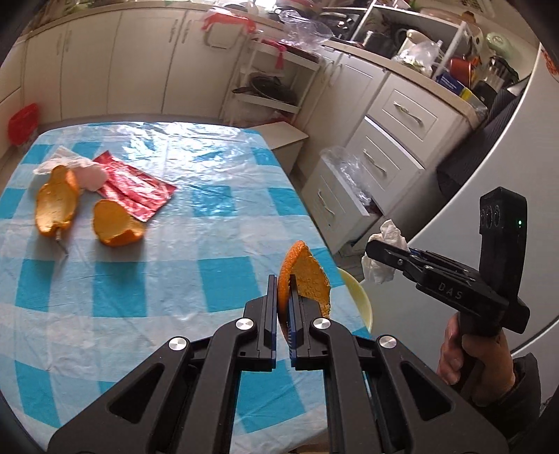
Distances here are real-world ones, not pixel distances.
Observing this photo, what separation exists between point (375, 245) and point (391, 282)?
407mm

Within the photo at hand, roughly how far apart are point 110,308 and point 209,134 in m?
0.332

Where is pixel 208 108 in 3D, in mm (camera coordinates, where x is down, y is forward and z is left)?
(-720, 1116, 420)

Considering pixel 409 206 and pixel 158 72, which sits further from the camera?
pixel 158 72

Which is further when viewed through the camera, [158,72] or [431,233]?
[158,72]

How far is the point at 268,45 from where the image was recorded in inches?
28.14

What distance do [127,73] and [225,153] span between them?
43.20 inches

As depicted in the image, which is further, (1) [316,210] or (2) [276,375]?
(1) [316,210]

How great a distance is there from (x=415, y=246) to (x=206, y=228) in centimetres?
46.8

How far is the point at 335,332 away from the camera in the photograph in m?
0.069

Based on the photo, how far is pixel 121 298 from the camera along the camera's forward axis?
145 mm

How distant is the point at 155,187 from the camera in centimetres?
23.7

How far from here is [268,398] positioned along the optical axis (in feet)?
0.444

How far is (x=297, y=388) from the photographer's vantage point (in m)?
0.149

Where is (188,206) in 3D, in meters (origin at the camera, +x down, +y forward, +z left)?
(-0.024, 0.242, 0.108)

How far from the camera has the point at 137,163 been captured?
0.252m

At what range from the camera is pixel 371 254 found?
0.630 ft

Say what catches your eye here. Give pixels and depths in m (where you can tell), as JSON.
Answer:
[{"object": "orange peel", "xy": [304, 279]}, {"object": "desk", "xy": [175, 279], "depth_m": 0.180}]
